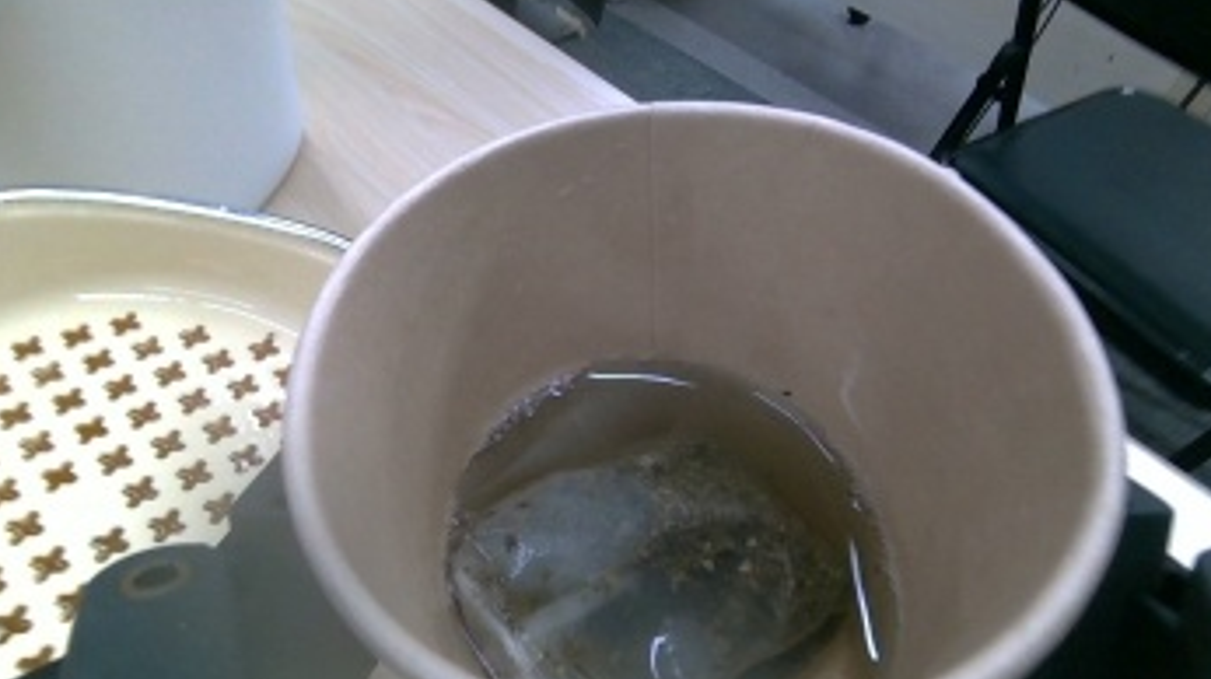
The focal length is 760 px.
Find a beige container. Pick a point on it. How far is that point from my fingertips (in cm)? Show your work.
Where the fingertips would meet: at (650, 414), depth ≈ 11.2 cm
Beige container: at (736, 239), depth ≈ 10.2 cm
Ahead = object depth - fingertip depth = 10.2 - 11.2 = -1.0 cm
Right of the fingertips ≈ 1.1 cm
Down from the fingertips ≈ -2.4 cm
Distance = √(ahead² + right² + down²) = √((-1.0)² + 1.1² + (-2.4)²) = 2.8 cm
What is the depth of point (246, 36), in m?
0.318
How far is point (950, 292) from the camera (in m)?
0.084
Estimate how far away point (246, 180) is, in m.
0.350
